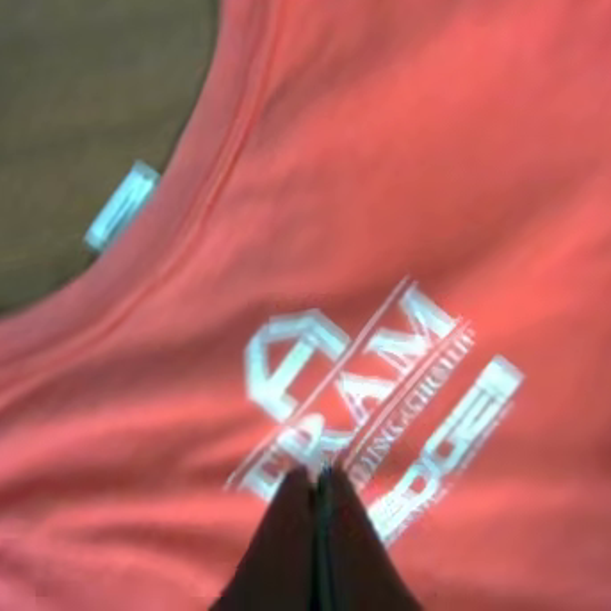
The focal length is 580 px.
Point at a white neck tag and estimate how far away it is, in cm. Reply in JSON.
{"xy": [122, 205], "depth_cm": 22.5}
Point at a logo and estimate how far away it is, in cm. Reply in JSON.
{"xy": [374, 398], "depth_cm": 22.7}
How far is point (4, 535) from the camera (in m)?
0.227
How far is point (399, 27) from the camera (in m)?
0.225
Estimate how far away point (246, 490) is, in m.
0.226
